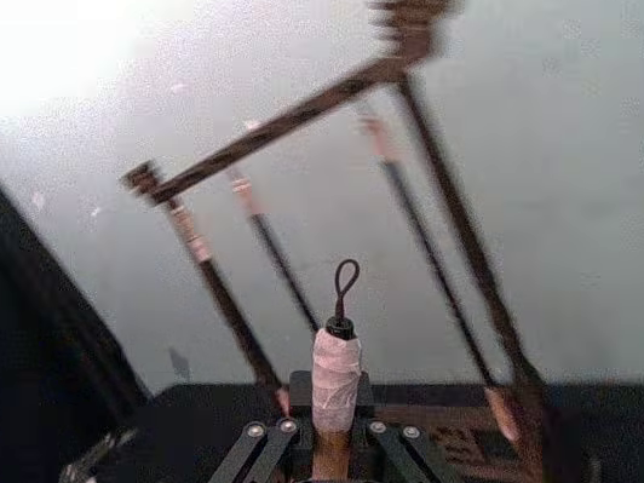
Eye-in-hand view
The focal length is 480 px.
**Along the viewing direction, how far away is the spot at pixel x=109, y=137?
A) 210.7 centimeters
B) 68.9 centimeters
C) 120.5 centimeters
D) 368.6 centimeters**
B

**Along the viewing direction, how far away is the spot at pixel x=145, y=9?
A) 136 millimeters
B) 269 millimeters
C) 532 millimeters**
C

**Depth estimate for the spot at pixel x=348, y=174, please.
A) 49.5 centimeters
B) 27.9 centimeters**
A

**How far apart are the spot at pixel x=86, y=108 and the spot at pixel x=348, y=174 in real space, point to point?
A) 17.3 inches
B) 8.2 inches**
A

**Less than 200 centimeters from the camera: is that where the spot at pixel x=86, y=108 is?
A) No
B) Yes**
B

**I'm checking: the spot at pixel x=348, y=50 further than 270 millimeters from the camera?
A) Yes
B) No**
A

